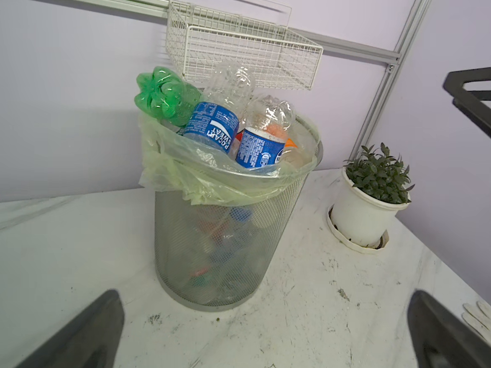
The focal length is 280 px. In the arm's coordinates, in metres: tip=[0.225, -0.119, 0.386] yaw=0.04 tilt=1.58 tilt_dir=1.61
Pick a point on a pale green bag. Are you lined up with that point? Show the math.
Pale green bag: at (222, 178)
Going straight down, the gripper lands: below the image
Gap right in the image ≈ -0.026 m
Gap up in the image ≈ 0.212 m
Image right, in the arm's axes = (cos(yaw), sin(yaw)) = (cos(0.04), sin(0.04)) = (0.999, 0.040)
Image up, in the arm's axes = (-sin(yaw), cos(yaw)) = (-0.040, 0.999)
Move = gap right × image right + gap up × image up = -0.026 × (0.999, 0.040) + 0.212 × (-0.040, 0.999) = (-0.034, 0.211) m
Goal = tip + move = (0.225, -0.119) + (-0.034, 0.211) = (0.191, 0.092) m
Distance to move = √((-0.034)² + 0.211²) = 0.214 m
Lined up (within 0.02 m)? 0.214 ≥ 0.02, so no
